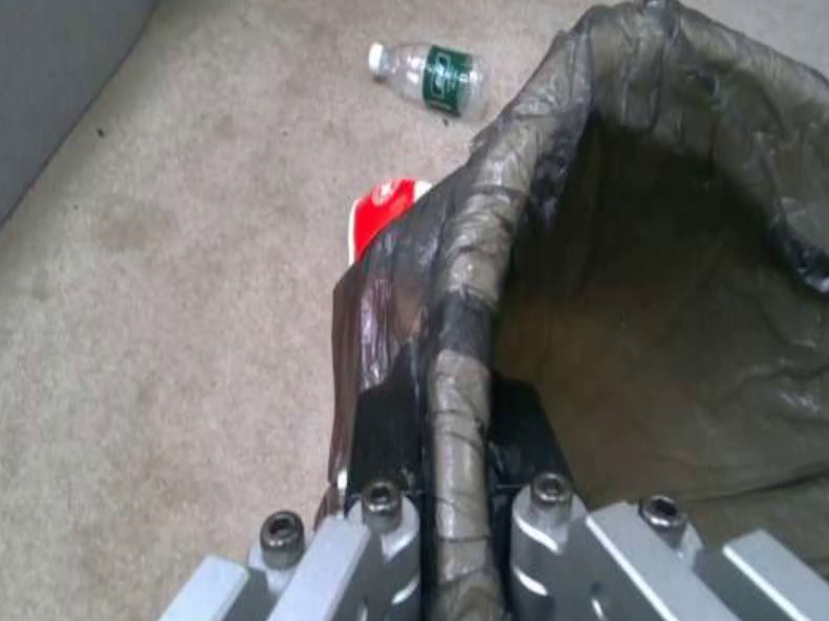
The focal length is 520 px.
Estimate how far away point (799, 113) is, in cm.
16.0
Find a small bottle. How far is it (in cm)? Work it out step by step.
Location: (441, 79)
Edge pixels: (367, 61), (484, 90)
Size in the image = √((484 − 367)² + (90 − 61)²) = 121 px
Actual size ≈ 17.6 cm
Distance from the camera = focal length × actual size / size in the image = 520 × 17.6 / 121 = 75.6 cm
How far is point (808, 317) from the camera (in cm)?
18.7
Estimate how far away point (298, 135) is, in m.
0.69
